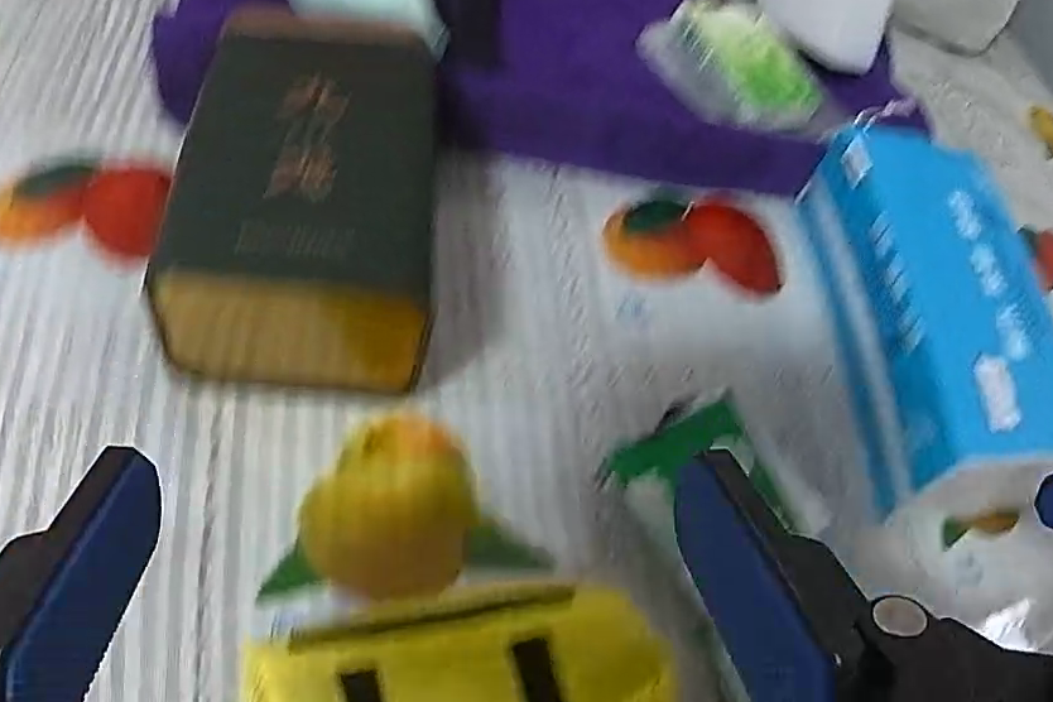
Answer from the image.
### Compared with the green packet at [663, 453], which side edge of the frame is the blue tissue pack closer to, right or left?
right

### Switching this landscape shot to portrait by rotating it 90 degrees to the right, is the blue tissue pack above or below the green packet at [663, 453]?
below

